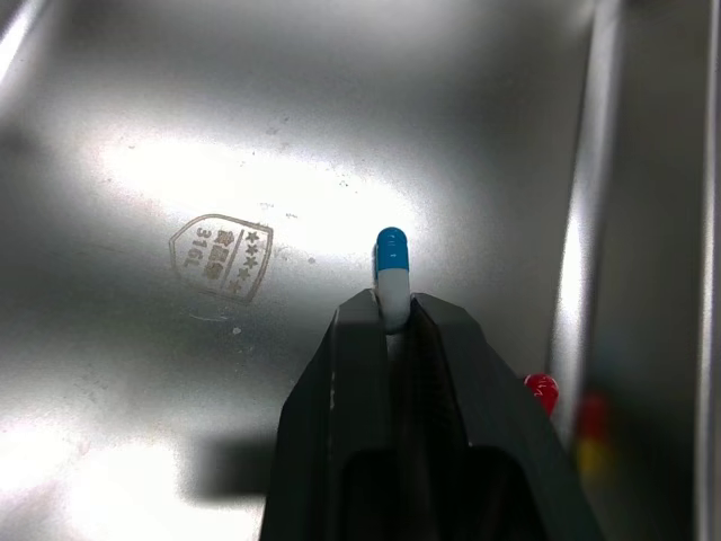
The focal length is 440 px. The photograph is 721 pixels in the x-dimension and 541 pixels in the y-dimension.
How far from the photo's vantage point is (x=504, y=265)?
113 mm

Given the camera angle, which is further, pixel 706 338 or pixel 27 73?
pixel 27 73

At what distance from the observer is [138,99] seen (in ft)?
0.377

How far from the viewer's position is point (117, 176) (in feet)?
0.357

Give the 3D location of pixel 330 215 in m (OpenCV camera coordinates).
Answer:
(-0.008, -0.014, 0.112)

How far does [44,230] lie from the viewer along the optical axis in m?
0.104

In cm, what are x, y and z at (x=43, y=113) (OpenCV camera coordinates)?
(-8.1, -4.0, 11.1)

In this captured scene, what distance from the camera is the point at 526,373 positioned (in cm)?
10.5

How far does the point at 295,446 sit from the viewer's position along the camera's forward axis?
0.062 m

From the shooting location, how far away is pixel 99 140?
0.363 feet

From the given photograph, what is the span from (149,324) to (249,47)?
3.12 inches

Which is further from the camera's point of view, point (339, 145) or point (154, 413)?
point (339, 145)

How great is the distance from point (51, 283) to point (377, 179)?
0.270 feet

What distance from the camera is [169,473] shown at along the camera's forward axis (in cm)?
9.3

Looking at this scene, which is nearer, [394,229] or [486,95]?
[394,229]

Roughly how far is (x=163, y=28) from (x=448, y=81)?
81mm

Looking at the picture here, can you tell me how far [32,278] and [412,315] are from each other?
88 millimetres

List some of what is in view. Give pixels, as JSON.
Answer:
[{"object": "red-ended capsule", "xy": [541, 390]}]
